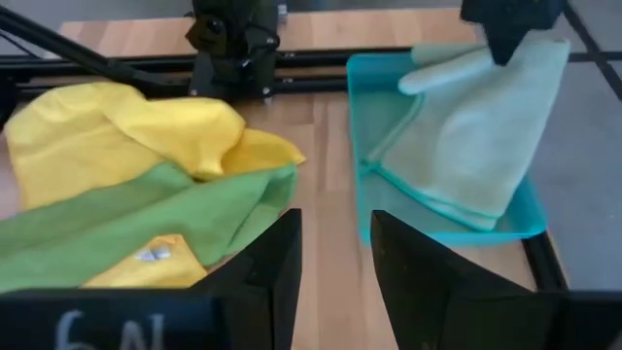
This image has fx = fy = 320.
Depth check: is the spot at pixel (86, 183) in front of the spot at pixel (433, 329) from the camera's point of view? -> no
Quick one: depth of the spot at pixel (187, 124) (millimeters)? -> 437 millimetres
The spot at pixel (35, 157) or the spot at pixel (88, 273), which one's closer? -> the spot at pixel (88, 273)
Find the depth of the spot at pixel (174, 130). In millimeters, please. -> 437 millimetres
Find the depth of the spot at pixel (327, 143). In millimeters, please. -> 443 millimetres
